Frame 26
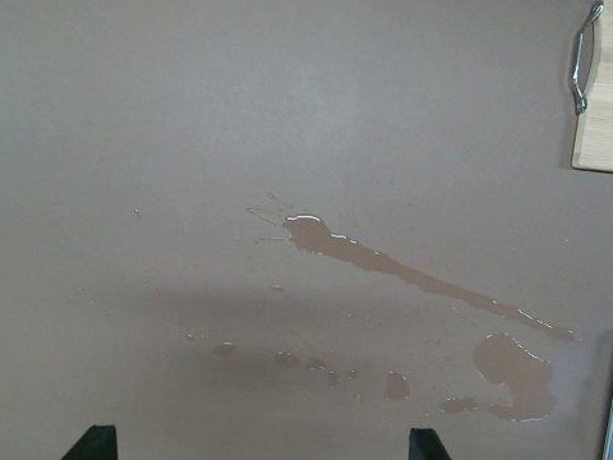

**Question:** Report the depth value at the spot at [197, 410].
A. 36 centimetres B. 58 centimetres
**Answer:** B

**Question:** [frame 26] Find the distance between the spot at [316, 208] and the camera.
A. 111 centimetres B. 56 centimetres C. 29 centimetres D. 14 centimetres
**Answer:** B

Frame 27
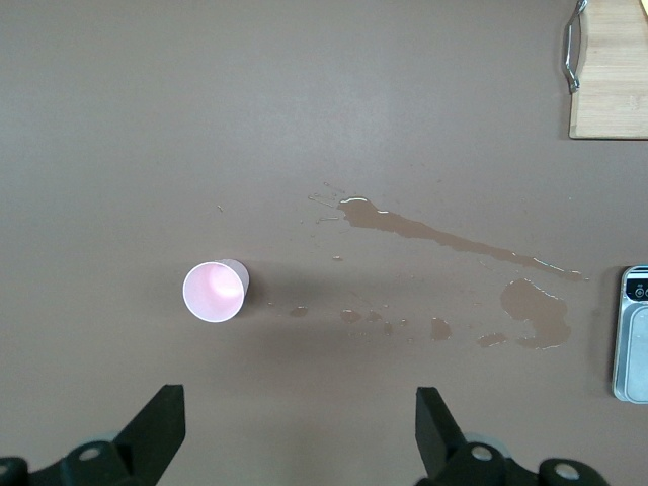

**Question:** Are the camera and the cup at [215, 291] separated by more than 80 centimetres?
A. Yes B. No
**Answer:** B

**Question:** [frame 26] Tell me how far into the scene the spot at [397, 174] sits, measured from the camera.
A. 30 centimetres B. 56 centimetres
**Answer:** B

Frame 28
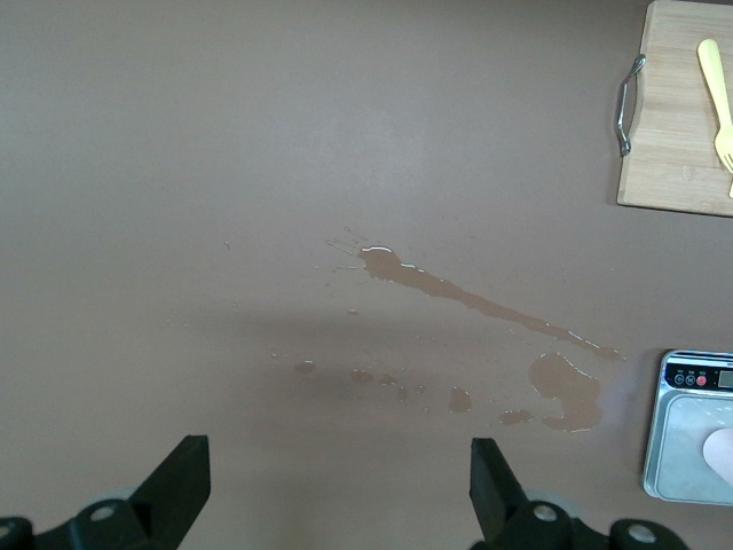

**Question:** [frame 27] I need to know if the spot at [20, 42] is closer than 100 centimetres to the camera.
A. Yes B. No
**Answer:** A

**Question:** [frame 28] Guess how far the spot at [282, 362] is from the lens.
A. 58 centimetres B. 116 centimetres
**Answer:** A

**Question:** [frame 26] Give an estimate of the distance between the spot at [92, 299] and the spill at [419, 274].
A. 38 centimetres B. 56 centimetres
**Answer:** A

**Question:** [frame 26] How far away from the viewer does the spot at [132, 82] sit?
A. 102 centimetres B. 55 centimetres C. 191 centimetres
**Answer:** B

